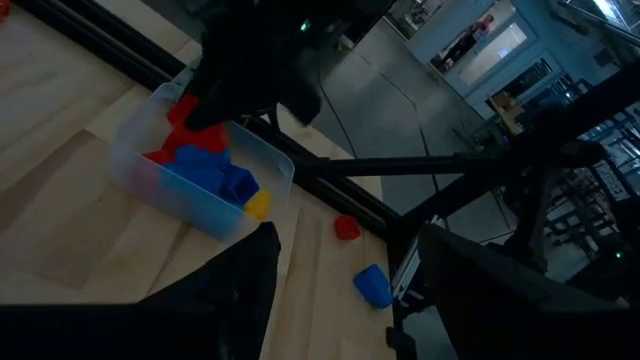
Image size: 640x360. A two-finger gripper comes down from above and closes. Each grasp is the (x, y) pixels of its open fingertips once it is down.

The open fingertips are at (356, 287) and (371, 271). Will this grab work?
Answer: Yes

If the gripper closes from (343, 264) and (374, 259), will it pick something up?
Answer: No

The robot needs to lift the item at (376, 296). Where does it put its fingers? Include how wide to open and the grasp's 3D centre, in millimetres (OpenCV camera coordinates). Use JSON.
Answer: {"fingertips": [[364, 263], [367, 305]], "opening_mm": 70, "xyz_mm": [65, 150, 484]}

